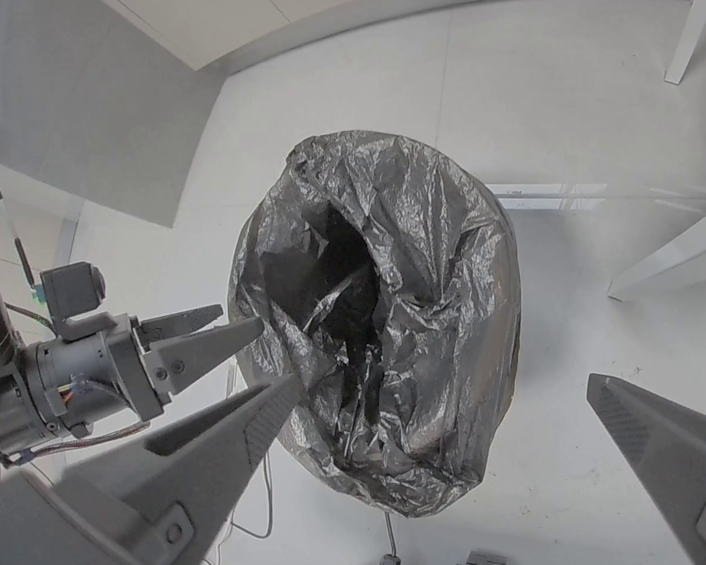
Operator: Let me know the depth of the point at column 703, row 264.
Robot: 10 cm
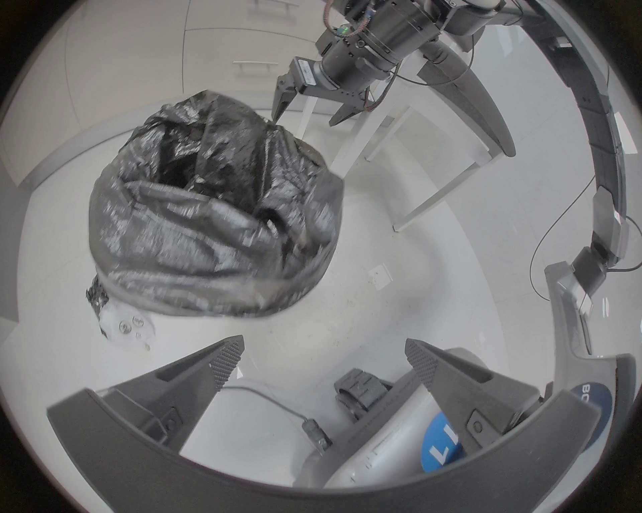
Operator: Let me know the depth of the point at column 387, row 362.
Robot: 41 cm
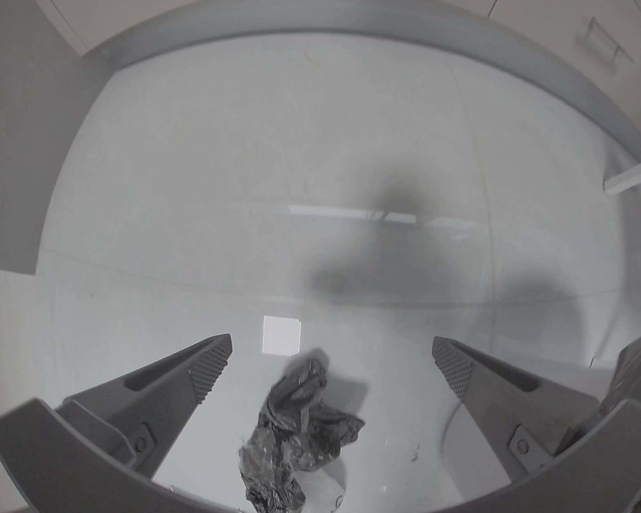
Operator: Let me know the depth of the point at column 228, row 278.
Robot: 21 cm
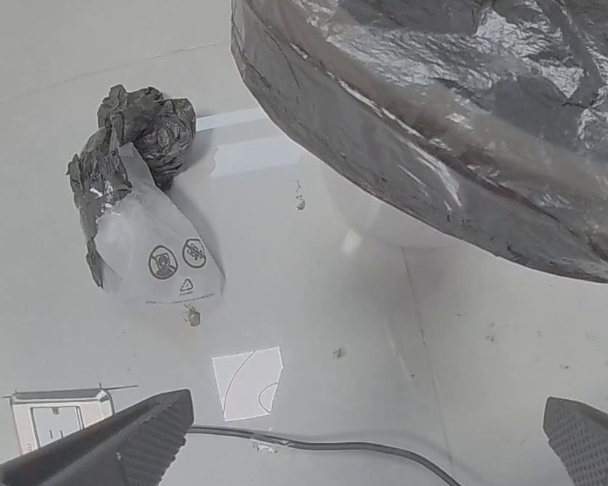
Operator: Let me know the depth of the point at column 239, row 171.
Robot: 34 cm
